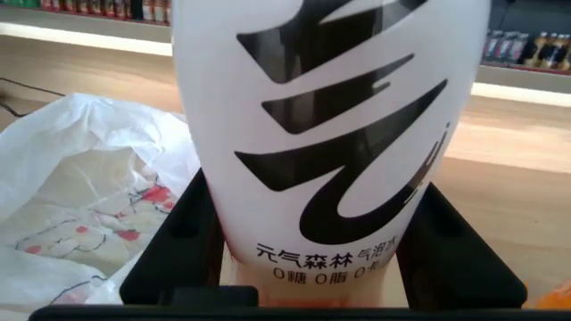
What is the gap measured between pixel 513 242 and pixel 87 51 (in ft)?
2.477

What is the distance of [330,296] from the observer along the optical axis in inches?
3.40

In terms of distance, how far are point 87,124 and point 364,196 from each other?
0.441 meters

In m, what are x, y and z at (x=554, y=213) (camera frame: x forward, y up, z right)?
(0.454, -0.080, 0.420)

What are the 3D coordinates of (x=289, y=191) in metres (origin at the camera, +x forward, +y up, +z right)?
(0.065, -0.007, 0.001)

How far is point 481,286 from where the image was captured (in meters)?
0.067

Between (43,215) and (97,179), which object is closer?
(43,215)

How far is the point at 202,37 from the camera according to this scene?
0.175ft

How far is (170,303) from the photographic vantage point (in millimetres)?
62

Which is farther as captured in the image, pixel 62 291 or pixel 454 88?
pixel 62 291

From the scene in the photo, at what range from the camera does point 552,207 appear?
466 mm

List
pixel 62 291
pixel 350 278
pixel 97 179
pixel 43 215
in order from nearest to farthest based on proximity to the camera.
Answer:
pixel 350 278 < pixel 62 291 < pixel 43 215 < pixel 97 179

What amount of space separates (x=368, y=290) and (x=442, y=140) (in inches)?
2.06

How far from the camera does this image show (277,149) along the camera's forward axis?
6.0 cm

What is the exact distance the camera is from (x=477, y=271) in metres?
0.070

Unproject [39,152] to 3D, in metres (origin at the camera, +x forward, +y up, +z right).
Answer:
(0.357, 0.013, -0.299)

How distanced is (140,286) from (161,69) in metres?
0.556

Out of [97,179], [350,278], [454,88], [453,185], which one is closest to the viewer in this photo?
[454,88]

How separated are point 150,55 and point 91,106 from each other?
0.190 m

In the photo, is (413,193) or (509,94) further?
(509,94)

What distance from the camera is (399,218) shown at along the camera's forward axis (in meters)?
0.076

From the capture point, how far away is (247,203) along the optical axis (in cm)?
7.2

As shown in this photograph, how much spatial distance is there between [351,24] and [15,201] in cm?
43.2
